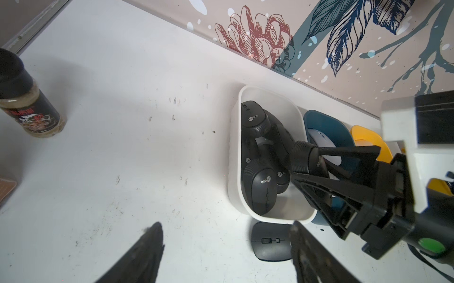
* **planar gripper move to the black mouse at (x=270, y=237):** Right by 7.4 cm, then down by 17.0 cm
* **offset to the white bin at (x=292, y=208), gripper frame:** Right by 12.8 cm, then down by 16.5 cm, then forward by 15.4 cm
